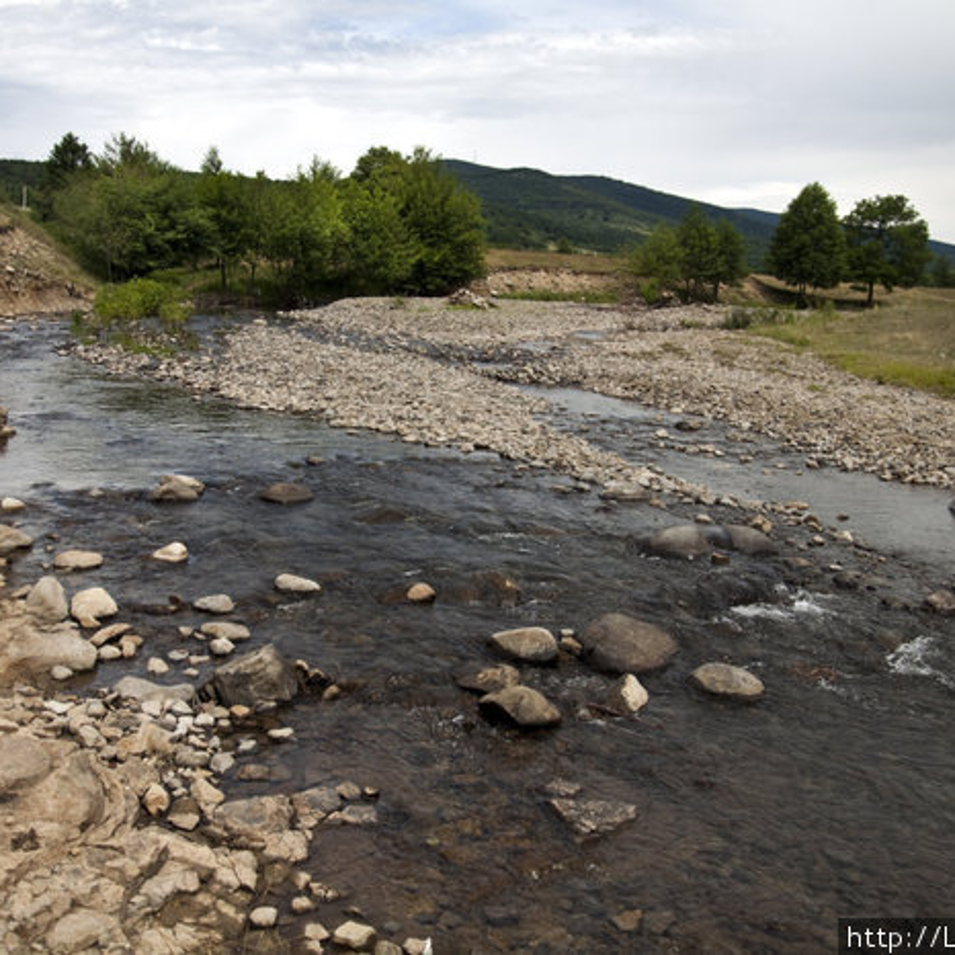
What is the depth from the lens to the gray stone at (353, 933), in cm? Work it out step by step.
Edge pixels: (331, 935), (375, 935)
Physical size across the line of sight: about 31.9 cm
Size in the image = 375 - 331 = 44 px
Focal length: about 800 px
Distance from the camera = focal length * physical size / size in the image = 800 * 31.9 / 44 = 580.0 cm
